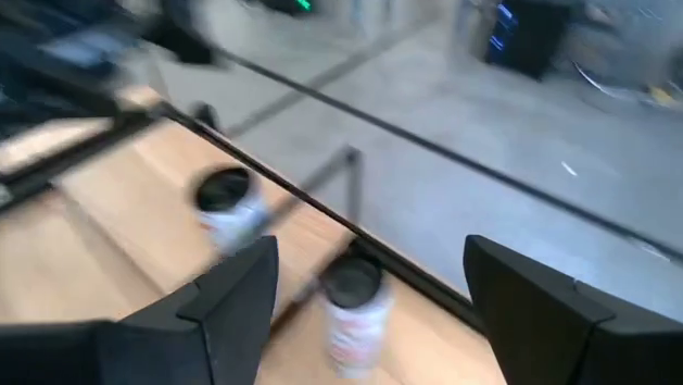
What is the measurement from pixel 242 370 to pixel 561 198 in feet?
6.269

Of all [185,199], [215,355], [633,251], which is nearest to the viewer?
[215,355]

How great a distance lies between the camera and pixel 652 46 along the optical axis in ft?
7.525

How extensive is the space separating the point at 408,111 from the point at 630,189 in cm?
120.3

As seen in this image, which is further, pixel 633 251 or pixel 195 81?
pixel 195 81

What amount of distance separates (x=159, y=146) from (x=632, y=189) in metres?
2.041

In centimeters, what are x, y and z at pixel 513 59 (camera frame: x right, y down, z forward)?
(121.9, -94.5, 250.2)

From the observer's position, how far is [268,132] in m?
2.109

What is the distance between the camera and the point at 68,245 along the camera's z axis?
495 millimetres

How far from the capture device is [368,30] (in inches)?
123.17

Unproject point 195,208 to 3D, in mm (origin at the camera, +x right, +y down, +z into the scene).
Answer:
(-113, 12, 274)

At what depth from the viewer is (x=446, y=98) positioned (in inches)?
90.23

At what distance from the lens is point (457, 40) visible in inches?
114.20

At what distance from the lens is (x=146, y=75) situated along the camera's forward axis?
2652 millimetres

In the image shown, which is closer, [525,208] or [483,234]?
[483,234]

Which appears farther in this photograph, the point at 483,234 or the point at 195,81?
the point at 195,81

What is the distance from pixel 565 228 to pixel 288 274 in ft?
5.025

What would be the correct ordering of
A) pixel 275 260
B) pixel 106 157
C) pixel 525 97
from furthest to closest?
1. pixel 525 97
2. pixel 106 157
3. pixel 275 260

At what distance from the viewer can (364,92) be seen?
238.0 centimetres

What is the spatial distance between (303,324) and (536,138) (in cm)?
198.5

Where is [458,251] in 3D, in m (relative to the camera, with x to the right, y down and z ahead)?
(0.483, 0.243, 1.459)

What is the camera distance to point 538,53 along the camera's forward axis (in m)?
2.383

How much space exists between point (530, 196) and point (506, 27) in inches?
54.87
